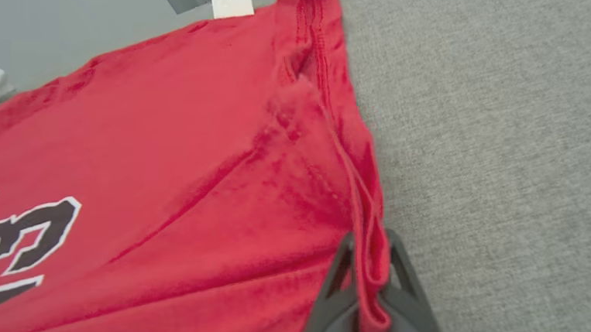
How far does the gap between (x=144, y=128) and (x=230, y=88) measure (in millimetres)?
50

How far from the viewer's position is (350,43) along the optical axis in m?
0.216

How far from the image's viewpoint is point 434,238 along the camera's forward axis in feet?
0.403

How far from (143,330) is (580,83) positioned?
0.184m

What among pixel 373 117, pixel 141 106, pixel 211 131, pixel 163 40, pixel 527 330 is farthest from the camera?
pixel 163 40

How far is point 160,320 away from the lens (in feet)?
0.410

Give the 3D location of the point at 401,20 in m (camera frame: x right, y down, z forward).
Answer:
(0.059, -0.081, 0.215)

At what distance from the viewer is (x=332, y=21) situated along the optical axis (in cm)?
22.5

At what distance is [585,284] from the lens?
9.6 centimetres

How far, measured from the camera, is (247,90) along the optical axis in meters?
0.208

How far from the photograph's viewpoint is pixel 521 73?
0.155 m

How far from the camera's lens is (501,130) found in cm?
13.9

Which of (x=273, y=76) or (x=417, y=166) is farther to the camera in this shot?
(x=273, y=76)

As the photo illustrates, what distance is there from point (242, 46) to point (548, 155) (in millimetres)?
182

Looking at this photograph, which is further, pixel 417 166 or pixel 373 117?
pixel 373 117

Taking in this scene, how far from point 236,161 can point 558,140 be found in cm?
12.5

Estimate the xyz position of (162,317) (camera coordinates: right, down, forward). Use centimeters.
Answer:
(-4.2, 4.9, 12.5)
